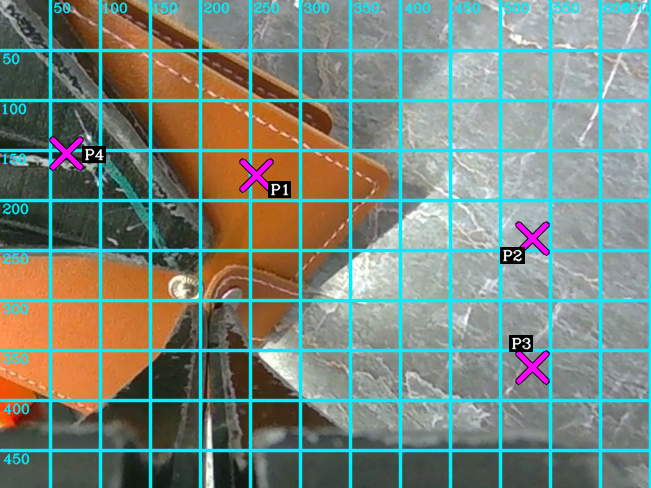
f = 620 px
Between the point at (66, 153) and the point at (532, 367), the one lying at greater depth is the point at (532, 367).
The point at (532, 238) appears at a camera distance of 5.9 inches.
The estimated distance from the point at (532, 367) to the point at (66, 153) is 4.4 inches.
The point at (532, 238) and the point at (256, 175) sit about 2.5 inches from each other.
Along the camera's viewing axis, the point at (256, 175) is 5.3 inches out.
